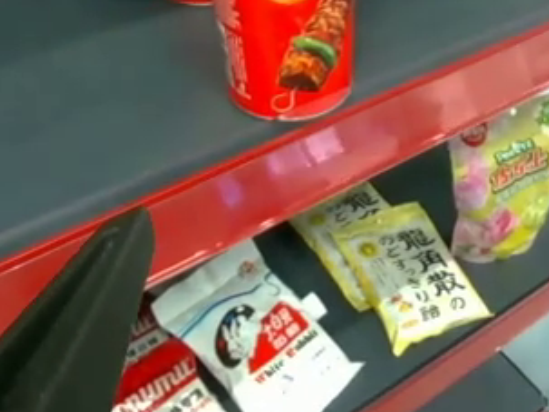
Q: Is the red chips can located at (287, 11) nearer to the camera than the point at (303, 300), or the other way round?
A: red chips can located at (287, 11)
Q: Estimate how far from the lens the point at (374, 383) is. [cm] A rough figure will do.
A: 64
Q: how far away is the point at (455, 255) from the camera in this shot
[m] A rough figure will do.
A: 0.75
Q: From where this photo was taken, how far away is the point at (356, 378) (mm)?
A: 643
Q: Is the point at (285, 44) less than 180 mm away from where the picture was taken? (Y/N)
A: N.
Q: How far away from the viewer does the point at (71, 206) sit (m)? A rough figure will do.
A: 0.27
